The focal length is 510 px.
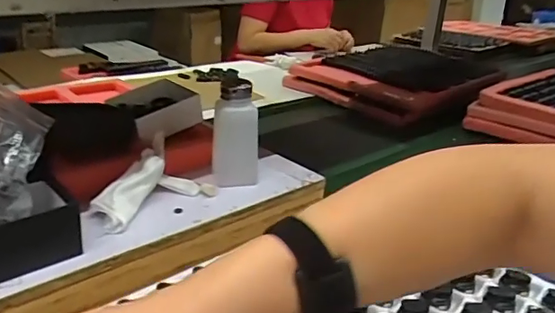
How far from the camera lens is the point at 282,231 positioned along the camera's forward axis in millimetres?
303

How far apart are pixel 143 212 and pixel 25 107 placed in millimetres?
172

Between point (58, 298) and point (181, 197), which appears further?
point (181, 197)

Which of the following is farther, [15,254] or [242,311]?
[15,254]

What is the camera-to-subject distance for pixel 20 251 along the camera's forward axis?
45.9 centimetres

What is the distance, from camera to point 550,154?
34.0 cm

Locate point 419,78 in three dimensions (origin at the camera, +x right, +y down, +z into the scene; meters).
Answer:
(0.365, -0.202, 1.336)

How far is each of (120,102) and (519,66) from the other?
1439 mm

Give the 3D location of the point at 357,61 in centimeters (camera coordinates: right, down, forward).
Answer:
(21.6, -25.9, 139.0)

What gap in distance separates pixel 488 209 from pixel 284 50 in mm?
1474

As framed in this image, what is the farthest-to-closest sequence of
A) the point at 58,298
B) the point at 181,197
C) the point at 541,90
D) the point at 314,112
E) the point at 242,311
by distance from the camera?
1. the point at 314,112
2. the point at 541,90
3. the point at 181,197
4. the point at 58,298
5. the point at 242,311

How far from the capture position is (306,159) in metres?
1.123

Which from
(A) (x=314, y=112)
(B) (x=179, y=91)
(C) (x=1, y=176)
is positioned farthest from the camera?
(A) (x=314, y=112)

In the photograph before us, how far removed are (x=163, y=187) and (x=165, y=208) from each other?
4.3cm

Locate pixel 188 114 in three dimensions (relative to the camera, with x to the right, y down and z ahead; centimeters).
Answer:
(-13.3, -6.2, 74.4)

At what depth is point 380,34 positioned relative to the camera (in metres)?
1.907

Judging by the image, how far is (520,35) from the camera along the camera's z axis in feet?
6.411

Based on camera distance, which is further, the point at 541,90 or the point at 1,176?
the point at 541,90

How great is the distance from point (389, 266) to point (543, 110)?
0.835m

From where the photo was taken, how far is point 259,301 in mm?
276

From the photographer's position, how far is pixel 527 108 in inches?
40.18

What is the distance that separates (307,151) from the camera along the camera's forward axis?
3.685 ft

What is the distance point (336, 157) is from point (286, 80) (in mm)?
326
